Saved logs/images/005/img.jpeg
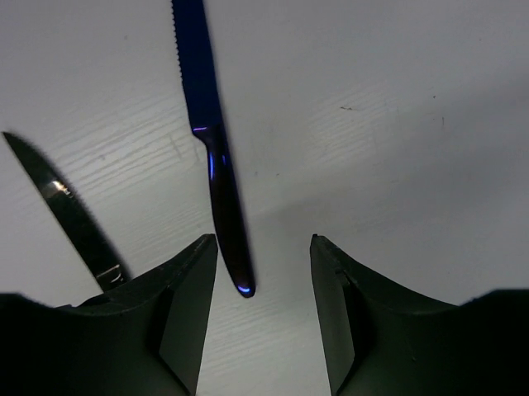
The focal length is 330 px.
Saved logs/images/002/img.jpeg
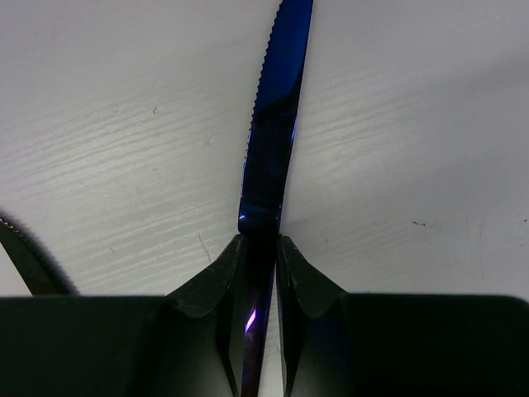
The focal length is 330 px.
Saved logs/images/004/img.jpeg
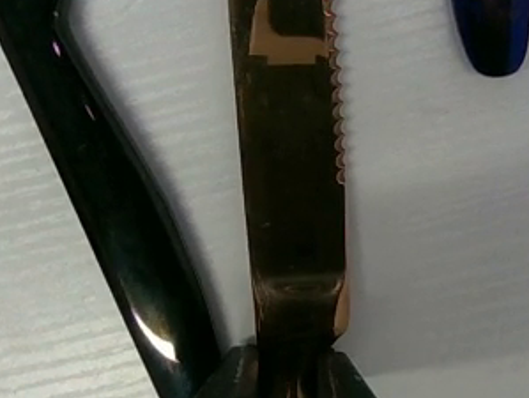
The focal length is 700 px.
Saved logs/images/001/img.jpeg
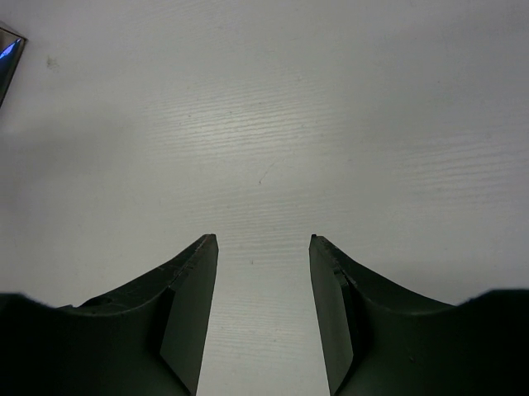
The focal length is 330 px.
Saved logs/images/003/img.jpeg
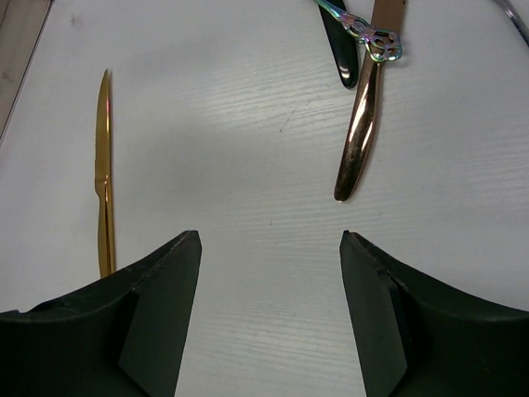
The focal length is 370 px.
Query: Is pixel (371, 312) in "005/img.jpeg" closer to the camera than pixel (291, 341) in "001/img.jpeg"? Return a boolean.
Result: True
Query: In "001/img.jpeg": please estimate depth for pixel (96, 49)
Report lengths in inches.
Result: 12.9
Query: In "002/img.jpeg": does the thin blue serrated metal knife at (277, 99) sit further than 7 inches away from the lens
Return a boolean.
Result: False
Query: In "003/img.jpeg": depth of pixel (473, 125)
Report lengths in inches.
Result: 8.3
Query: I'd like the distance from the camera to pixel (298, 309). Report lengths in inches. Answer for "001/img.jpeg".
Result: 10.4
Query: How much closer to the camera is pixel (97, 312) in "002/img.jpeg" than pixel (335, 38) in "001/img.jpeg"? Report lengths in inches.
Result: 8.6
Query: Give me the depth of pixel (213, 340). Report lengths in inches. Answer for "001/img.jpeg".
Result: 11.4
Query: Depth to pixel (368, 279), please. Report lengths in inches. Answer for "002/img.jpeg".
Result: 5.9
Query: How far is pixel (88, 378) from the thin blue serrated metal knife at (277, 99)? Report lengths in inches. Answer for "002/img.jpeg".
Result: 4.8
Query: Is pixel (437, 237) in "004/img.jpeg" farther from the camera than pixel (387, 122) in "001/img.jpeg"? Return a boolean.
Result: False
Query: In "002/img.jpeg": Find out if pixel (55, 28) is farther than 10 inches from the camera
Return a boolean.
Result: False
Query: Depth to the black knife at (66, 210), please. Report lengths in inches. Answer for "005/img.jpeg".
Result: 7.8
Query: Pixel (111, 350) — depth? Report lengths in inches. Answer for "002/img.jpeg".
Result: 1.2
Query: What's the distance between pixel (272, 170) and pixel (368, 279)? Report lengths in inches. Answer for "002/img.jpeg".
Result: 2.7
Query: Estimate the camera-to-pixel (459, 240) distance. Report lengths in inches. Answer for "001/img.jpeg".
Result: 8.9
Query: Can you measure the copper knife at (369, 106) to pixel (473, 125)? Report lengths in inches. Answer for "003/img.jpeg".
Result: 2.4
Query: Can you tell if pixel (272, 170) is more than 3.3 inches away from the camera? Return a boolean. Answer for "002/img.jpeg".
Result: True
